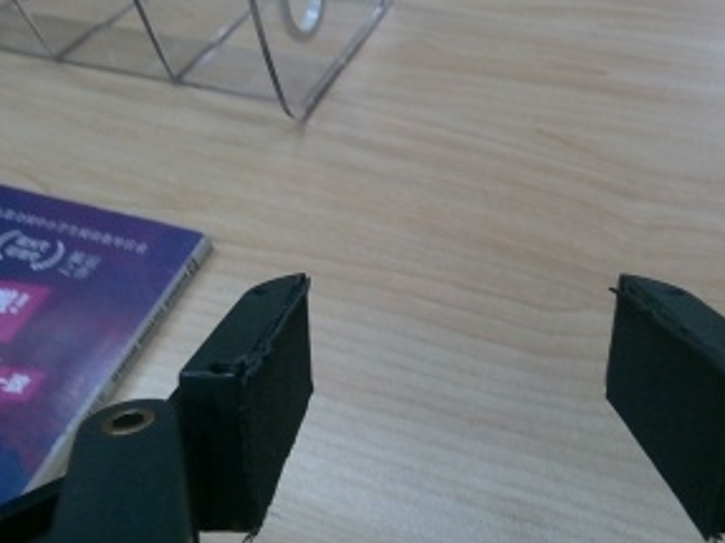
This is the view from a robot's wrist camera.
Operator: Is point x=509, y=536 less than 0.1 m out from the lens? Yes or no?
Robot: No
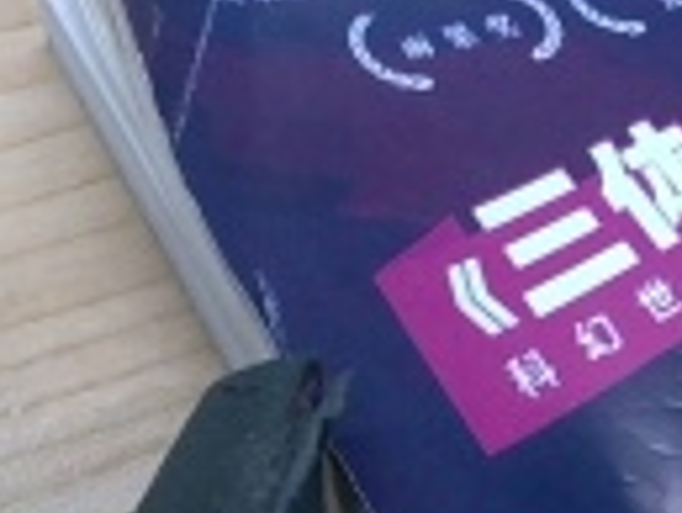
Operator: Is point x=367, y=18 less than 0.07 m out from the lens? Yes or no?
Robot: No
